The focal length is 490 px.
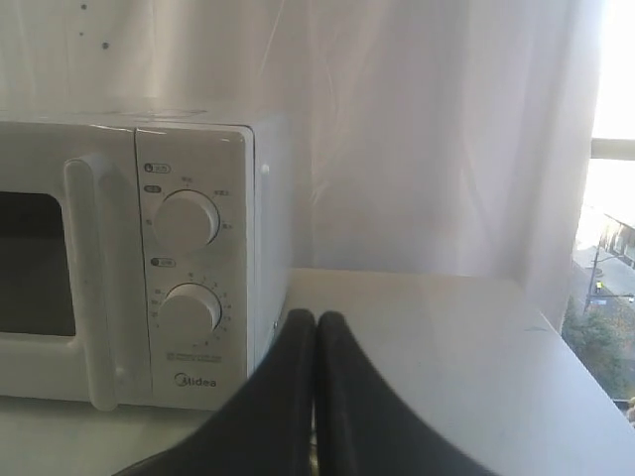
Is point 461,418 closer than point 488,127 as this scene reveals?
Yes

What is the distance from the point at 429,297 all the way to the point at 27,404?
42.2 cm

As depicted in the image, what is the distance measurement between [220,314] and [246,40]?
0.387 metres

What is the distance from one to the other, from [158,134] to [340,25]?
1.179 feet

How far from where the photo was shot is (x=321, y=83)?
0.614 metres

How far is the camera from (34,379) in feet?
1.276

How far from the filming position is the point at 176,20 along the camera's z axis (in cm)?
60.9

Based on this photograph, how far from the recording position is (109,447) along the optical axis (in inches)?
14.02

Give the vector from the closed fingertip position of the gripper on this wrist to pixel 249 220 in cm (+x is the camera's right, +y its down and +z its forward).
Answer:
(-4.5, -2.9, 21.1)

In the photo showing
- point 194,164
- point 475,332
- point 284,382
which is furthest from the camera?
point 475,332

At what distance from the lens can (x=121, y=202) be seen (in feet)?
1.058

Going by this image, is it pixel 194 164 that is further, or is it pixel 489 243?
pixel 489 243

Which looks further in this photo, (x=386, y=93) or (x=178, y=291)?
(x=386, y=93)

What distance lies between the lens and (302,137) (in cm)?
63.8

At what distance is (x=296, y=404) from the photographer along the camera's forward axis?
77 mm

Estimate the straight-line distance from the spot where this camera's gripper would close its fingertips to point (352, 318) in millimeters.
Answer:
430

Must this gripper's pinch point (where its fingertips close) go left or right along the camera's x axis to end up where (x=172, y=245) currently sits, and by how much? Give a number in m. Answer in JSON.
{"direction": "left", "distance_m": 0.095}

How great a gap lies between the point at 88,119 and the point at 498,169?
48.4 cm

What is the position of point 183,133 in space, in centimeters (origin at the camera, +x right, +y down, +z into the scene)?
(-8.3, -5.1, 30.4)

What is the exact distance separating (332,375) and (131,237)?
0.276 metres

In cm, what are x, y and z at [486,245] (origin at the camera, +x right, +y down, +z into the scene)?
(22.8, 3.9, 65.8)

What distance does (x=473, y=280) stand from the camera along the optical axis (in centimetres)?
64.5

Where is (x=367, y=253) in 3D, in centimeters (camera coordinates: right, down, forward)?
(7.1, 5.2, 68.1)

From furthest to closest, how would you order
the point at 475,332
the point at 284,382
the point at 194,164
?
the point at 475,332 → the point at 194,164 → the point at 284,382

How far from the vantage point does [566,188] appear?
60.5cm

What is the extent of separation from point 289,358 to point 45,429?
1.222 ft

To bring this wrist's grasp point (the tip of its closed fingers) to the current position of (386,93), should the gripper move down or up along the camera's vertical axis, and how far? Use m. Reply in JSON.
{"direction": "up", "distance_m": 0.185}
